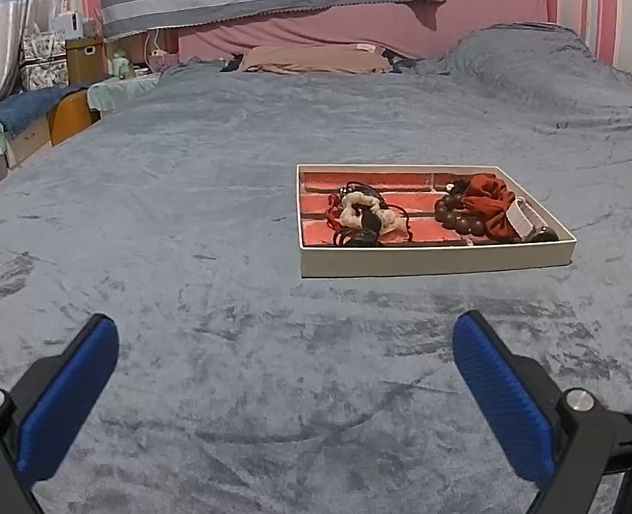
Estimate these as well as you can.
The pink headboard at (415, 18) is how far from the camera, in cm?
about 175.3 cm
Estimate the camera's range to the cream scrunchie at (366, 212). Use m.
about 0.471 m
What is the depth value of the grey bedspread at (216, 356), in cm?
about 32.7 cm
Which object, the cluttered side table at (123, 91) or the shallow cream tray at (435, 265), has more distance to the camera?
the cluttered side table
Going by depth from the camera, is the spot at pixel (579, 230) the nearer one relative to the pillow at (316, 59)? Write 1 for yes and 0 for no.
1
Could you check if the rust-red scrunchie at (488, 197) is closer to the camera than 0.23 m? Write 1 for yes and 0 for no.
0
